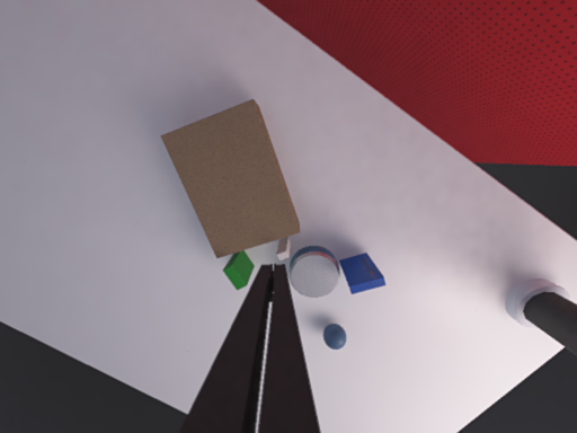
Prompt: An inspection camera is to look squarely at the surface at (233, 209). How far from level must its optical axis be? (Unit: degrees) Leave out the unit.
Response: 90

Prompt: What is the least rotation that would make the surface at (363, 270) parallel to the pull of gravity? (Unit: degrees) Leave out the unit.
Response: 0

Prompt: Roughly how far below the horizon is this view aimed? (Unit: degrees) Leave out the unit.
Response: 75

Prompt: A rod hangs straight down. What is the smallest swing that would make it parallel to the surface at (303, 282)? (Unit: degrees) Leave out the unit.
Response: 90

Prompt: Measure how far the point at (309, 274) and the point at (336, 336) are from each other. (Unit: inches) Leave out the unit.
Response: 5

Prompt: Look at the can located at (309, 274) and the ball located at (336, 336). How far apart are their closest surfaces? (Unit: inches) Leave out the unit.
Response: 3

